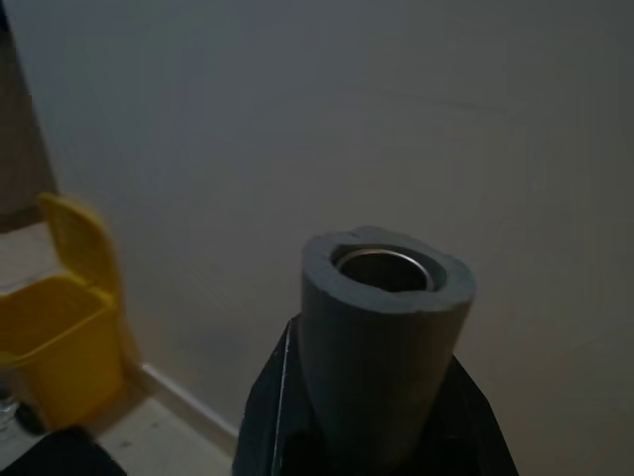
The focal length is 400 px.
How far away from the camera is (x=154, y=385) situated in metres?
1.016

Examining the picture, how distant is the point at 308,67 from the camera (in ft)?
1.380

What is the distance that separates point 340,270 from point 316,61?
388 mm

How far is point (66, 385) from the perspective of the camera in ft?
2.930

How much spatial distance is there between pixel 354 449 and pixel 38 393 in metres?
1.044

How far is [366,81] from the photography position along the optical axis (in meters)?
0.391

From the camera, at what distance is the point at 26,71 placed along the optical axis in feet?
2.648

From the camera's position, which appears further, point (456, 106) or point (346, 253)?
point (456, 106)

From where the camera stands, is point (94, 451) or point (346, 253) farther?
point (94, 451)

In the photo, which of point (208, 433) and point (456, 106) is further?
point (208, 433)

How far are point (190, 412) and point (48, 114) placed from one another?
722 mm

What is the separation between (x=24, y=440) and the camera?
93.8 centimetres

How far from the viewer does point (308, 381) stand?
0.067 m

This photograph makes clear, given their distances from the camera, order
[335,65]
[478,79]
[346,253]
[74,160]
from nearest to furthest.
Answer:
[346,253] < [478,79] < [335,65] < [74,160]

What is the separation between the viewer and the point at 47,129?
841 millimetres

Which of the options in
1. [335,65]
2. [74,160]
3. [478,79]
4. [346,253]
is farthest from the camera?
[74,160]

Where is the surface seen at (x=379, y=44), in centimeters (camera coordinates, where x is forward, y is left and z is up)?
(36.9, -5.7, 17.5)

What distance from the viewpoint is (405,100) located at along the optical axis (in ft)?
1.235

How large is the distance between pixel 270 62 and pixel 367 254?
0.422 metres

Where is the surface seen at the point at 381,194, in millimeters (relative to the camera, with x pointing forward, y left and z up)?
(430, -69, 42)

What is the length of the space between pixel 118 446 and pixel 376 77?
3.280ft

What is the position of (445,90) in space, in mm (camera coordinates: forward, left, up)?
(353, -113, 127)

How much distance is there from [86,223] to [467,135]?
0.813m
